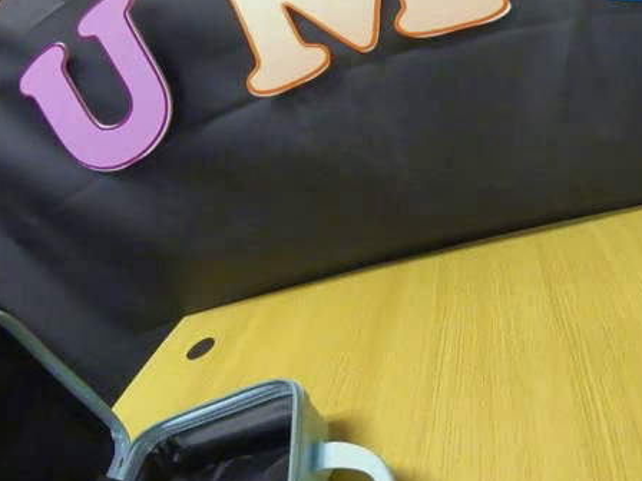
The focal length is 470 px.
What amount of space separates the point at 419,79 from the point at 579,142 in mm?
238

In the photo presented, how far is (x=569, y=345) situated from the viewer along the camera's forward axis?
38.7 centimetres

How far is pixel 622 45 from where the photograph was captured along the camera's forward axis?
0.48m

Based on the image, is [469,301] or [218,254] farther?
[218,254]

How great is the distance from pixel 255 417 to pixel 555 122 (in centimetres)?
55.3

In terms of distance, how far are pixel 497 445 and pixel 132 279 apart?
2.324 feet

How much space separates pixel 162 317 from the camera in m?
0.84

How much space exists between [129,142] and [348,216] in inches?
14.76

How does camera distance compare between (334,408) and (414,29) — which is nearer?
(334,408)

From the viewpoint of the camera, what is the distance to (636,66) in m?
0.48

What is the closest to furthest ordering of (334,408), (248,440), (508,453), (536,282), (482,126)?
(508,453), (248,440), (334,408), (536,282), (482,126)

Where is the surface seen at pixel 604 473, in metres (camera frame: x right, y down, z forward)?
(0.200, 0.183, 0.242)

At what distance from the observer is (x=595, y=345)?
36.8cm

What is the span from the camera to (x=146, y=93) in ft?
2.07

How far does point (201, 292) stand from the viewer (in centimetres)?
79.6

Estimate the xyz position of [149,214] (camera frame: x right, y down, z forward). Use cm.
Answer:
(-28.7, -6.1, 73.7)

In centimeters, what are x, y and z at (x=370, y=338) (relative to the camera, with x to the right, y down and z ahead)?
(6.0, 13.5, 54.7)

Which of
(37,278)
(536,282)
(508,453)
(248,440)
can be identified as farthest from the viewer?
(37,278)

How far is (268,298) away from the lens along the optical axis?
78.5 cm

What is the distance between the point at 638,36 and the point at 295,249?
2.061 ft

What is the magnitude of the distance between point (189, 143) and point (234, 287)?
0.28 meters

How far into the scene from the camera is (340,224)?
685 millimetres

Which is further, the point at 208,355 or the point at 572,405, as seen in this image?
the point at 208,355
